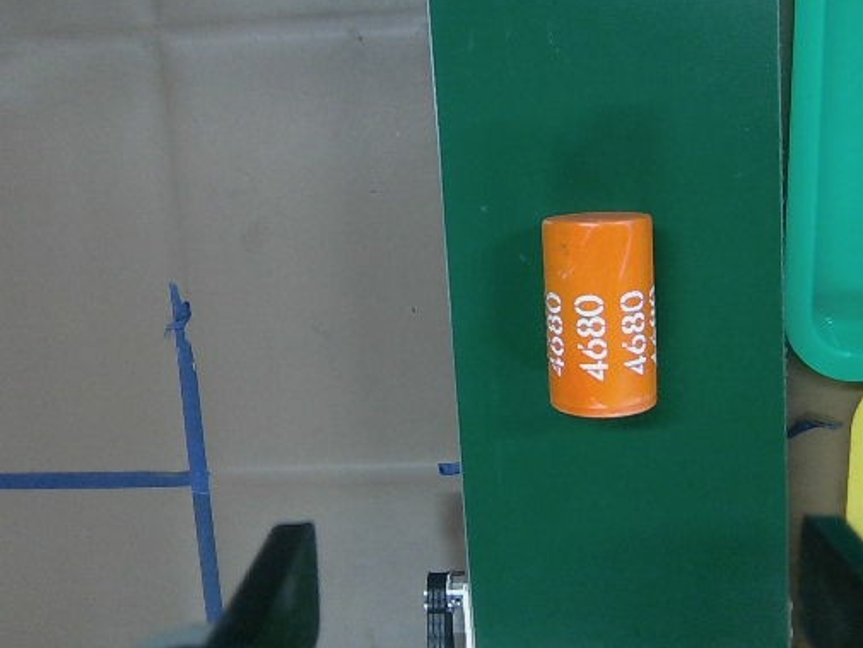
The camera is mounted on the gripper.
For a straight-on approach to the orange cylinder, shift the end effector 2.8 cm right and 4.3 cm up.
The along-axis distance from the fingertips to the orange cylinder works out to 16.4 cm.
